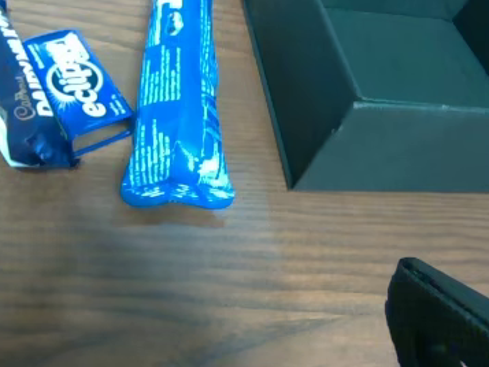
[request] To start with the rightmost of the two items in the image, which should the arm pick up, the blue packet at (176,170) or the blue Eclipse pack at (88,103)?
[reply] the blue packet
[request] Left or right: which direction should I push the blue Eclipse pack to close its gap with the photo's centre line?
[reply] right
